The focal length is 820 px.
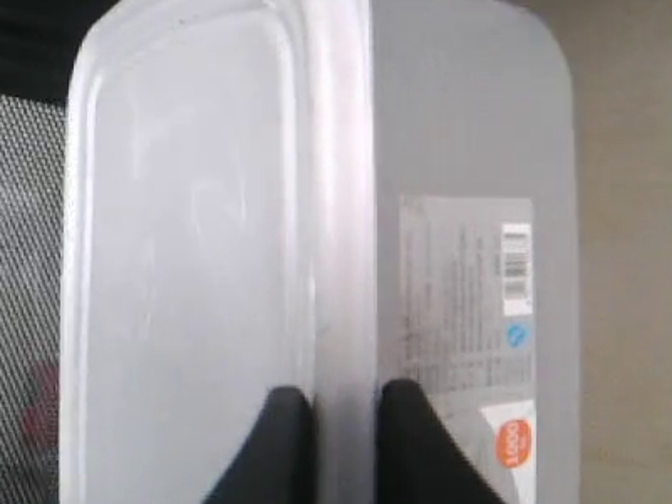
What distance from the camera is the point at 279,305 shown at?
0.440 ft

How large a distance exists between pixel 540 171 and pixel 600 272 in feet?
0.31

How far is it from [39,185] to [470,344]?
22.9 cm

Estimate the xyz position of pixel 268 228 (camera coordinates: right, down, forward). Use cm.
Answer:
(-1.1, -0.4, 13.7)

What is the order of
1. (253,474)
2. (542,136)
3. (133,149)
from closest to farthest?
1. (253,474)
2. (542,136)
3. (133,149)

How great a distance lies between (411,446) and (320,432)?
2.4cm

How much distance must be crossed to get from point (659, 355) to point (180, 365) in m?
0.13

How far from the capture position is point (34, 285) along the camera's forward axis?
317 mm

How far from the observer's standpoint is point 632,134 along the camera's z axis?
0.24m

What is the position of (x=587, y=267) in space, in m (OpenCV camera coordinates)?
(0.077, 0.005, 0.252)

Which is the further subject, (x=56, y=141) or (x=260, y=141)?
(x=56, y=141)

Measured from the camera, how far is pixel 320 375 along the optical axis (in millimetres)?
118

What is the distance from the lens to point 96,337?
207 millimetres

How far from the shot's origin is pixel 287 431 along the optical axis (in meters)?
0.10

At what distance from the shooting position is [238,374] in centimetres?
14.7

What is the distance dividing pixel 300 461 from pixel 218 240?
6.1 centimetres

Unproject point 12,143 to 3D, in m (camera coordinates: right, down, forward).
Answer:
(-0.124, -0.042, 0.317)

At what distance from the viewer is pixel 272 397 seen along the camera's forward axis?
0.366 feet

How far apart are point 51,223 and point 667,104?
226 millimetres

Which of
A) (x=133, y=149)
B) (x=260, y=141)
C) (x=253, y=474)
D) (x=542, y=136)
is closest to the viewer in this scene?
(x=253, y=474)

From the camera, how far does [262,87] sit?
0.457 ft

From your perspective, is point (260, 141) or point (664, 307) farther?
point (664, 307)

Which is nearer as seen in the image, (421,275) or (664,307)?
(421,275)
